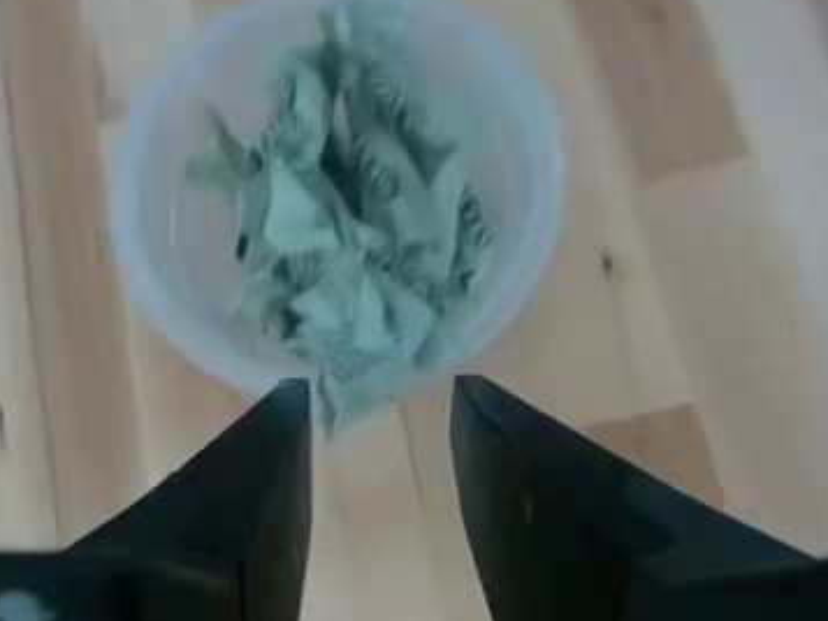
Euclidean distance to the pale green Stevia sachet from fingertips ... 8.2 centimeters
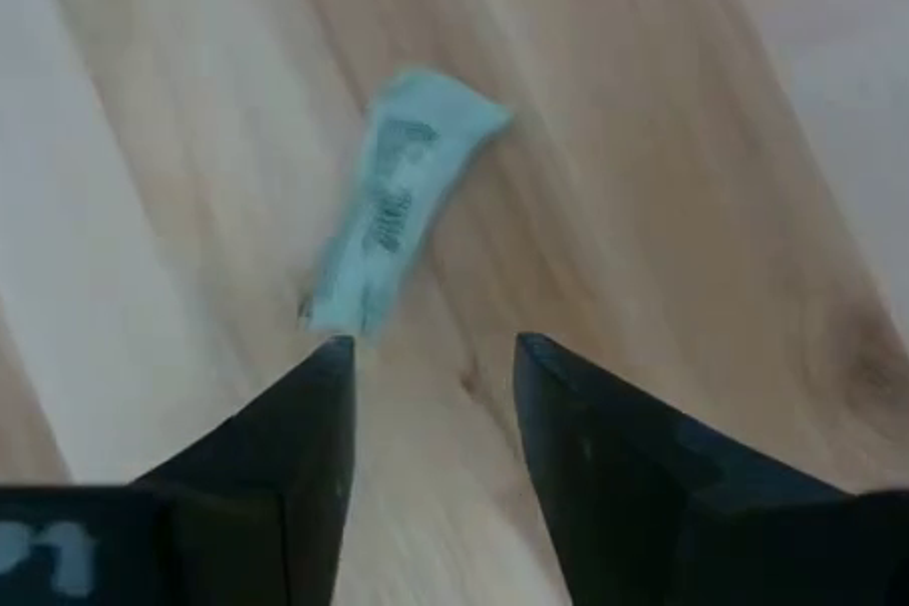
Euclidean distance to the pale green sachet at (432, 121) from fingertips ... 5.1 centimeters
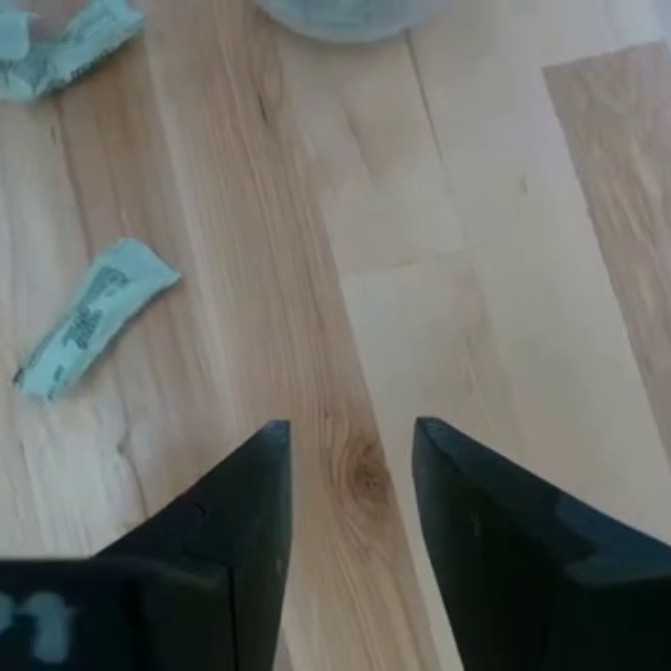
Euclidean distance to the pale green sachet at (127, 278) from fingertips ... 11.2 centimeters
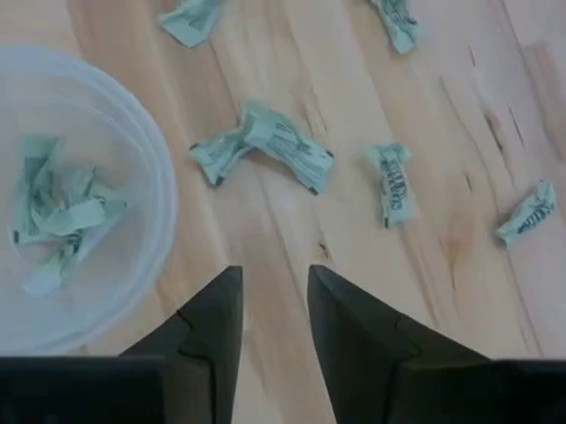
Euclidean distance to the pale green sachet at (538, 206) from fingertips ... 24.3 centimeters
